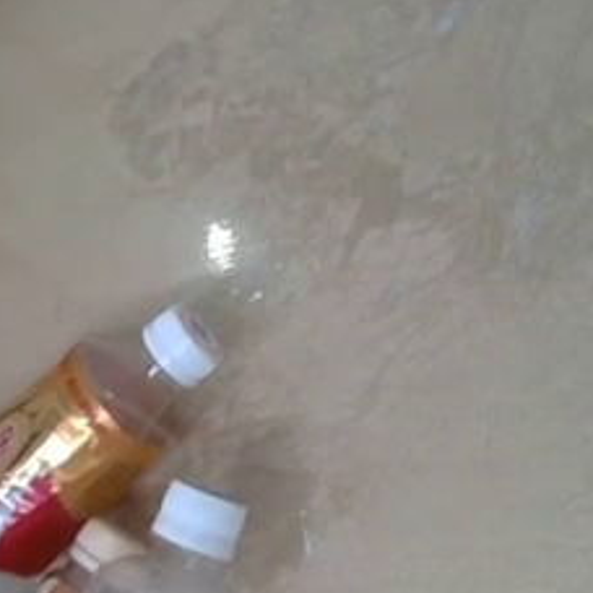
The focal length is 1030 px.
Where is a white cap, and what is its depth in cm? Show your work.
Location: (196, 521)
Edge pixels: (163, 507), (238, 536)
Apparent size = sqrt((238 - 163)**2 + (536 - 507)**2) = 80 px
Physical size ~ 2.9 cm
Depth = focal length * physical size / apparent size = 1030 * 2.9 / 80 = 37.3 cm
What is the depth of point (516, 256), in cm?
36.4
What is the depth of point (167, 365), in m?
0.395
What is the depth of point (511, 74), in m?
0.386
